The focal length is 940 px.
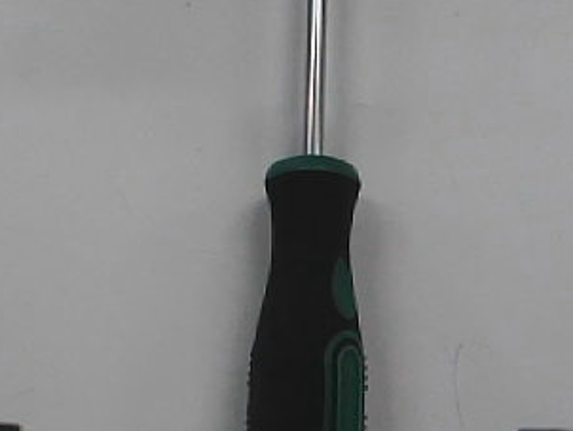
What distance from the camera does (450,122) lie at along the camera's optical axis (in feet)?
0.912

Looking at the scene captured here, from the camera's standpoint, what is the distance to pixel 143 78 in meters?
0.284

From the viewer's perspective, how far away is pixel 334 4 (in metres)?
0.288

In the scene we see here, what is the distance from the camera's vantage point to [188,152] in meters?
0.279

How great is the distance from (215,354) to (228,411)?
0.054 ft

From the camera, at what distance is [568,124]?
0.276 meters

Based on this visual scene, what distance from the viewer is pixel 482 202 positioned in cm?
27.2

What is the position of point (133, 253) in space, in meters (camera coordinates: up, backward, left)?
(-0.011, -0.272, 0.044)

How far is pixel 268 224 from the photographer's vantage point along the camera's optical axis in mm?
273

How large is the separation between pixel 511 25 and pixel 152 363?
0.477ft

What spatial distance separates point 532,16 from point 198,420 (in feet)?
0.507

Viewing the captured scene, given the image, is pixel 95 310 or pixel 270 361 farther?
pixel 95 310

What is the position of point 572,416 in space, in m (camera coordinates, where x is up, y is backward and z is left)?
(-0.055, -0.258, -0.078)

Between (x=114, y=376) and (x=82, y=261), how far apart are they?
3.5 centimetres

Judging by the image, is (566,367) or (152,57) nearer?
(566,367)

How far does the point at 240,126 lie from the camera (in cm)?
28.0

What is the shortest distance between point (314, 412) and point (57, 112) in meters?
0.120

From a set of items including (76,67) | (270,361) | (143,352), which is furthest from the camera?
(76,67)

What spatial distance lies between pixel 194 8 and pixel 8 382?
124 mm

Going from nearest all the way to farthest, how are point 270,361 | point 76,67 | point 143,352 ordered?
point 270,361 → point 143,352 → point 76,67

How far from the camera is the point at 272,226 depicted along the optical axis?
26.3cm

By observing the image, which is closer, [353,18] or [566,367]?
[566,367]

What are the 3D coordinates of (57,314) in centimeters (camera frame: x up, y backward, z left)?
(-2.8, -26.9, 6.6)
